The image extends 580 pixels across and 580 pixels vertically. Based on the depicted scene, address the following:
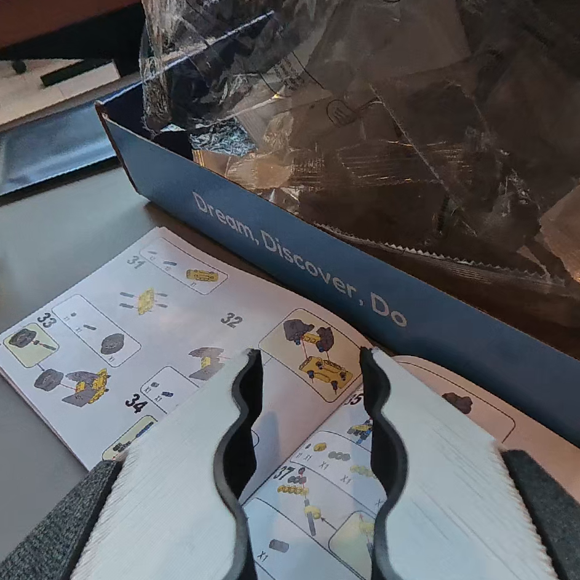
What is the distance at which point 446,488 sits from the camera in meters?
0.080

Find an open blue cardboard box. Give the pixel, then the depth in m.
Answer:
[365, 301], 0.224 m

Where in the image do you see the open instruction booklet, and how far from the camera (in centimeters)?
(122, 326), 27.8 centimeters

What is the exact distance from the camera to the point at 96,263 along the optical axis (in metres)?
0.331

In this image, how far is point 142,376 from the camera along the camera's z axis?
24.4 cm

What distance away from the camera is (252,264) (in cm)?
30.2

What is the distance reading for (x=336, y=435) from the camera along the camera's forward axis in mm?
189

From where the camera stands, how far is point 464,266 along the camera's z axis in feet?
0.568

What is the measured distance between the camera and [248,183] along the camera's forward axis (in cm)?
26.3

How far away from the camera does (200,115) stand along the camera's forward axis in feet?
1.008
